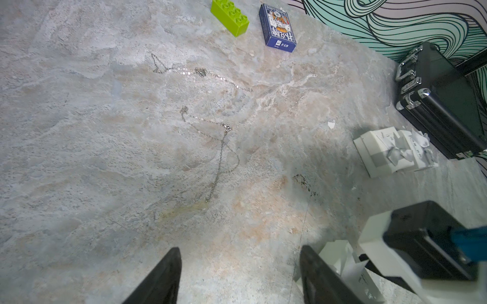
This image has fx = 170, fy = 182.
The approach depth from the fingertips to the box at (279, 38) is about 31.9 centimetres.
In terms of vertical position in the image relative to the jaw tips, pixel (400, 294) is further down.
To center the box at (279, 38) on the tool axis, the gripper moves 7.5 centimetres to the right and 12.7 centimetres up.
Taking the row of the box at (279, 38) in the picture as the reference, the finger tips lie below it.
